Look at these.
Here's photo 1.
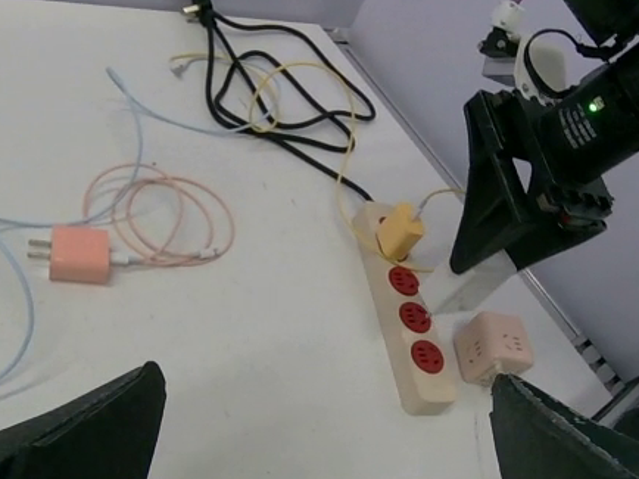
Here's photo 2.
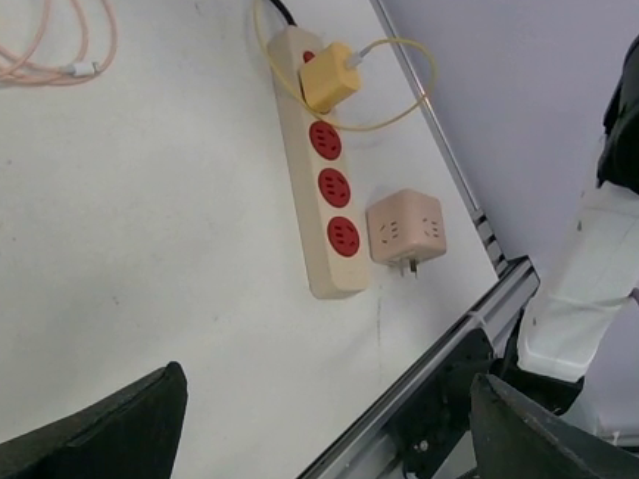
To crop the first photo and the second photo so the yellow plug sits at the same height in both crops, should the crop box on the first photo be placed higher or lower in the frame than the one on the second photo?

lower

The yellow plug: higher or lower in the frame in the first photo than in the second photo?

lower

